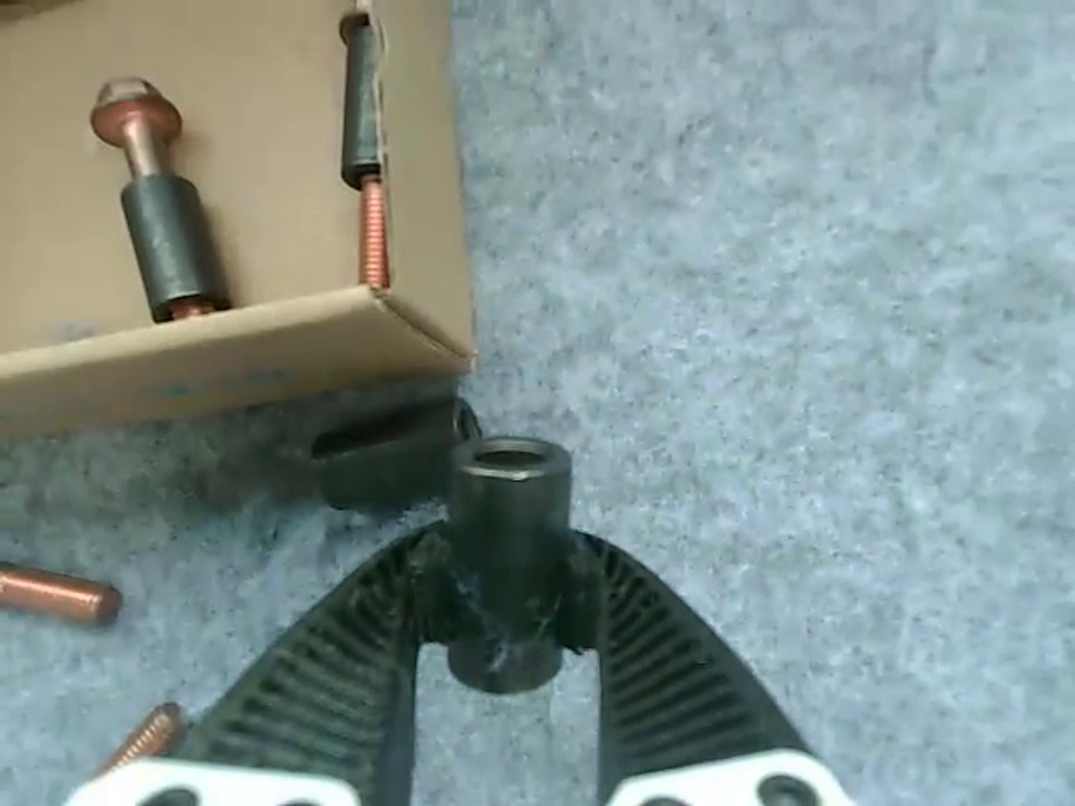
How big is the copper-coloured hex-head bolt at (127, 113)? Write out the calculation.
True span ≈ 2.4 cm
Edge pixels: (104, 86), (167, 157)
Span in the image = √((167 − 104)² + (157 − 86)²) = 95 px
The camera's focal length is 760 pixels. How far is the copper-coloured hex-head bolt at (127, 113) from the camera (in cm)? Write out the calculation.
Distance = focal length × true span / span in the image = 760 × 2.4 / 95 = 19.2 cm
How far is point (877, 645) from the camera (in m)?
0.148
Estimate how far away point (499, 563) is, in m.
0.108
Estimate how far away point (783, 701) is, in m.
0.150
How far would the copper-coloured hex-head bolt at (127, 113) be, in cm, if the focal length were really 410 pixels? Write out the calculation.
Distance = focal length × true span / span in the image = 410 × 2.4 / 95 = 10.4 cm
